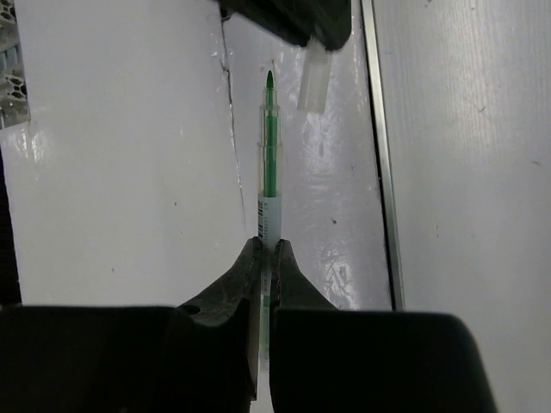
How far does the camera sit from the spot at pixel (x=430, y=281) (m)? 0.300 m.
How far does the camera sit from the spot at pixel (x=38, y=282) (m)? 0.539 m.
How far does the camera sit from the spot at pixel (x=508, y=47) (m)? 0.265 m.
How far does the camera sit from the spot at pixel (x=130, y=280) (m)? 0.456 m.
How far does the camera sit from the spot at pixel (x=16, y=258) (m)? 0.557 m.
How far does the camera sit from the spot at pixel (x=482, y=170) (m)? 0.278 m.
